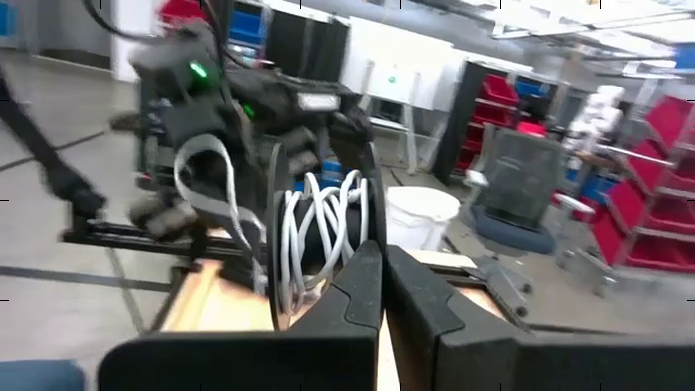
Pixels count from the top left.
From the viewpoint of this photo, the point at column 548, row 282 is 2.79m away.
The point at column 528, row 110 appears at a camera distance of 4.45m.
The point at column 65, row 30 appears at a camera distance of 5.13m.
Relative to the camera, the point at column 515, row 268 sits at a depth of 2.85m.
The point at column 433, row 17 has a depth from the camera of 5.09m.
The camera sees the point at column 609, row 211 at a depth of 2.90m.
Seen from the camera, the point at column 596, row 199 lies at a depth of 3.04m.
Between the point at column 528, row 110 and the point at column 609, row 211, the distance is 1.98m.
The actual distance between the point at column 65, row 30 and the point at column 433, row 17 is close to 5.40m.
